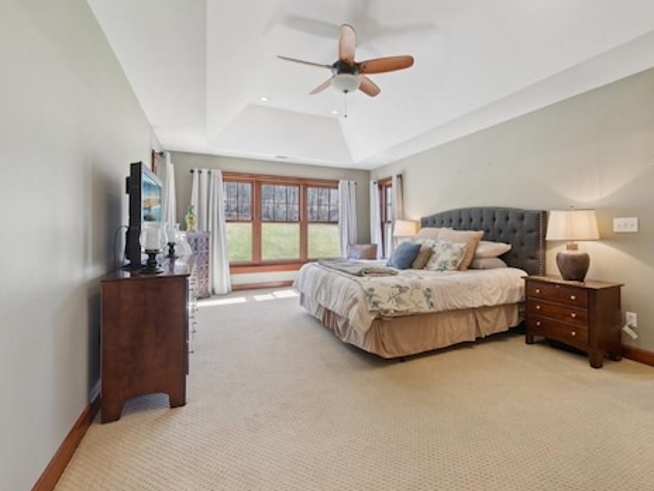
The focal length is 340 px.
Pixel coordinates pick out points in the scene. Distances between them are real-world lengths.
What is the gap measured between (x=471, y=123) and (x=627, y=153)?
5.80 ft

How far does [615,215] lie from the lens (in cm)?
274

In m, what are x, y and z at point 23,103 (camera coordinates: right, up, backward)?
(-1.12, 0.53, -1.36)

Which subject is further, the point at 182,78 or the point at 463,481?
the point at 182,78

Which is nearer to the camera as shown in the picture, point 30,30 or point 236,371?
point 30,30

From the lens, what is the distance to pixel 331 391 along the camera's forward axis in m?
2.34

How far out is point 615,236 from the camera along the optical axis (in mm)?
2746

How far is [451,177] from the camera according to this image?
474 cm

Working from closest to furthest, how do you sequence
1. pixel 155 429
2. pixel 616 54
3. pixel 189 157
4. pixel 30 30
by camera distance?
pixel 30 30 → pixel 155 429 → pixel 616 54 → pixel 189 157

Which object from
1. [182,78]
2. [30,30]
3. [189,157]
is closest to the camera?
[30,30]

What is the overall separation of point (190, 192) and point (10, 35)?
4909 mm

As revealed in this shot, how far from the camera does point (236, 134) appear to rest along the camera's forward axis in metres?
5.54

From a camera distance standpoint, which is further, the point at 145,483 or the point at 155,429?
the point at 155,429

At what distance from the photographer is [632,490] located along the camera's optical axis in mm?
1315

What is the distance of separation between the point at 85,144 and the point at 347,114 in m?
4.02

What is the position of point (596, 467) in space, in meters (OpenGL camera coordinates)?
(1.24, -1.01, -1.45)

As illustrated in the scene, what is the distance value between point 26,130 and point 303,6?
2.35m

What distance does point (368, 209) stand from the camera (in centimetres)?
719

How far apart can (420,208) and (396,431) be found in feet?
13.6

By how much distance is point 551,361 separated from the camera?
8.64ft

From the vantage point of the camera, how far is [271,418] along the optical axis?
2.05 meters

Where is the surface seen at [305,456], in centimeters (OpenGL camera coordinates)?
(-9, -102, -168)

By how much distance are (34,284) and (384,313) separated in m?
2.03
